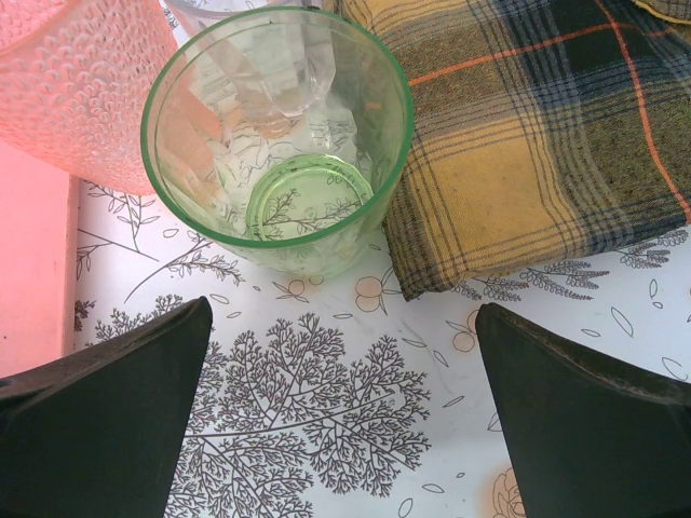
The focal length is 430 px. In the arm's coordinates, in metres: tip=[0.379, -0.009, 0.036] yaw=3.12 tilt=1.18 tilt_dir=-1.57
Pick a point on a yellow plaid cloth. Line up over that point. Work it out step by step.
Yellow plaid cloth: at (530, 130)
Spot straight below the gripper: (347, 323)
Gap right in the picture ≈ 0.070 m
Gap up in the picture ≈ 0.065 m
Picture right, in the arm's axes = (cos(yaw), sin(yaw)) = (cos(3.12), sin(3.12)) = (-1.000, 0.022)
Picture up, in the arm's axes = (-sin(yaw), cos(yaw)) = (-0.022, -1.000)
Move = gap right · picture right + gap up · picture up = 0.070 · (-1.000, 0.022) + 0.065 · (-0.022, -1.000) = (-0.071, -0.063) m
Goal = tip + move = (0.379, -0.009) + (-0.071, -0.063) = (0.308, -0.072) m
Length of the move = √((-0.071)² + (-0.063)²) = 0.095 m
Lined up before moving (within 0.02 m)? 0.095 ≥ 0.02, so no
